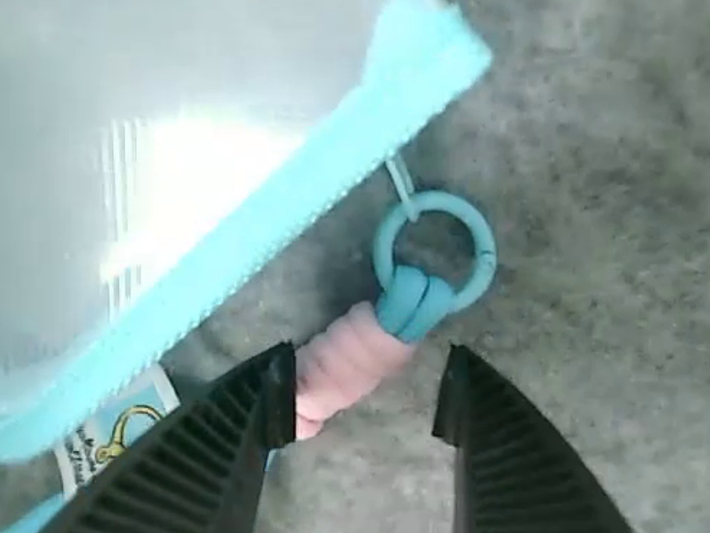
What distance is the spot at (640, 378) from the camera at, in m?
Approximately 0.132m
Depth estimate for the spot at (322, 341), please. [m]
Approximately 0.130m
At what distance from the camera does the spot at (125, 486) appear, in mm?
Approximately 90mm
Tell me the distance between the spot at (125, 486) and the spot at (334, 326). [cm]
Approximately 5.2cm
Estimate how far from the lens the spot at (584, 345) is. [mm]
Approximately 131mm
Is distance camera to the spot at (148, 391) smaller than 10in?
Yes
